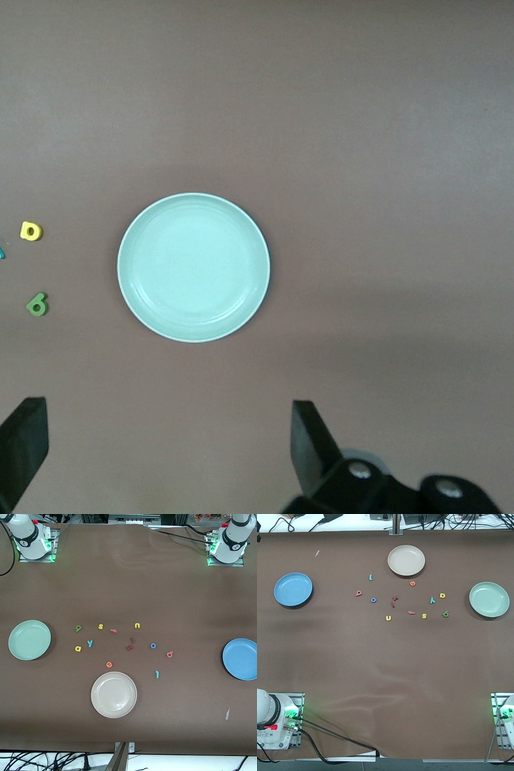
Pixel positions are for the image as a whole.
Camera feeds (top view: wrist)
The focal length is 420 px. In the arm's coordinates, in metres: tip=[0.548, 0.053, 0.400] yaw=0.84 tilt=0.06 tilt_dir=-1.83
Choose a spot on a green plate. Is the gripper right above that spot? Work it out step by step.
Green plate: at (193, 268)
Spot straight below the gripper: (205, 261)
Gap right in the image ≈ -0.015 m
Gap up in the image ≈ -0.011 m
Image right, in the arm's axes = (cos(yaw), sin(yaw)) = (cos(0.84), sin(0.84)) = (0.667, 0.745)
Image up, in the arm's axes = (-sin(yaw), cos(yaw)) = (-0.745, 0.667)
Move = gap right * image right + gap up * image up = -0.015 * (0.667, 0.745) + (-0.011) * (-0.745, 0.667) = (-0.002, -0.019) m
Goal = tip + move = (0.548, 0.053) + (-0.002, -0.019) = (0.546, 0.034) m
Distance to move = sqrt((-0.002)^2 + (-0.019)^2) = 0.019 m
Lined up (within 0.02 m)? 0.019 < 0.02, so yes
